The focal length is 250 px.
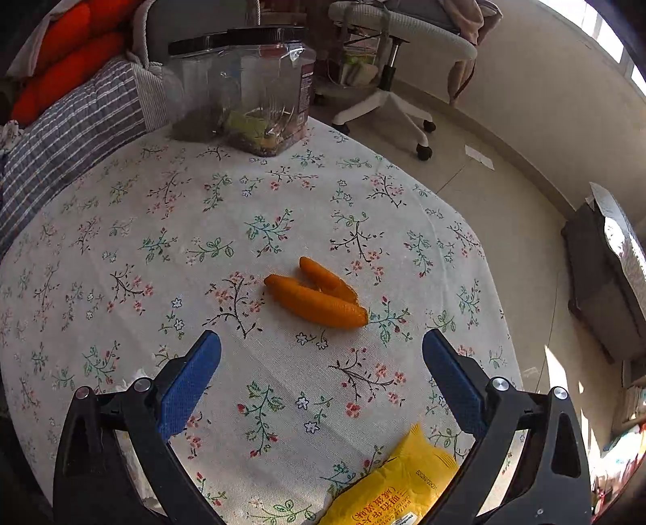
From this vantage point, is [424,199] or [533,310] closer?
[424,199]

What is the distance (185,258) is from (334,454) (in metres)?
0.191

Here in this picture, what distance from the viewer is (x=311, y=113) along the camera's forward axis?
0.871 meters

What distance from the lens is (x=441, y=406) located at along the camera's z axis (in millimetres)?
155

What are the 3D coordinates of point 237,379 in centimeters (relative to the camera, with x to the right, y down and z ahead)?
(-5.9, 7.8, 15.1)

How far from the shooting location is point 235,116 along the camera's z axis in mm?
259

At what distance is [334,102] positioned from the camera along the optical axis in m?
0.928

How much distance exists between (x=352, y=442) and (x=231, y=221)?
0.207 m

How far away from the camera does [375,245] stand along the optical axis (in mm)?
226

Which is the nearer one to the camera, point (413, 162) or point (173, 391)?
point (173, 391)

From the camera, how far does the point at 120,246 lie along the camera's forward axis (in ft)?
0.614

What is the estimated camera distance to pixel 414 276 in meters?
0.215

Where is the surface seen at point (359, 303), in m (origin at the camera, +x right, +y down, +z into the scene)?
(0.029, 0.030, 0.194)

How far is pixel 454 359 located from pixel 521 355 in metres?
0.630

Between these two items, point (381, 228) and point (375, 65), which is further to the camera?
point (375, 65)

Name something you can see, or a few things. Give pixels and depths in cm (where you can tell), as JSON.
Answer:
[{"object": "yellow snack wrapper", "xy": [396, 485]}, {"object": "swivel chair", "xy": [388, 78], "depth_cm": 75.5}]

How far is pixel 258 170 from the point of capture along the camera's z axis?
0.261 meters

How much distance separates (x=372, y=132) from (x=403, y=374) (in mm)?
934
